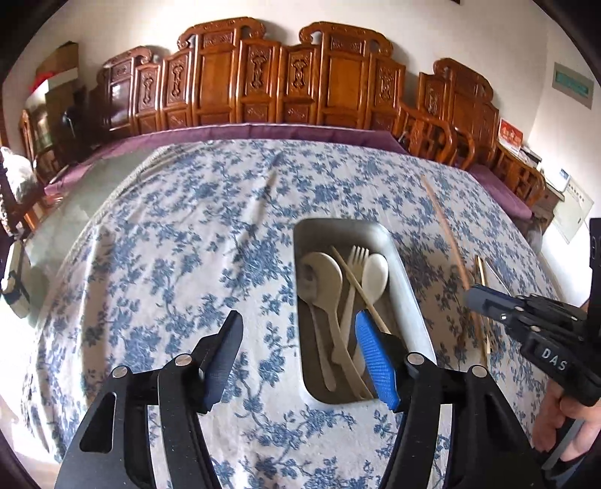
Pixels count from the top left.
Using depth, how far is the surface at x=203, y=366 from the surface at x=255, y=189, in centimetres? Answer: 37.9
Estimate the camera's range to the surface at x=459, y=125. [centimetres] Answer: 102.5
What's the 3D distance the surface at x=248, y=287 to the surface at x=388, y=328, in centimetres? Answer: 16.9
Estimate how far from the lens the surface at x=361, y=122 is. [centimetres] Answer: 108.2
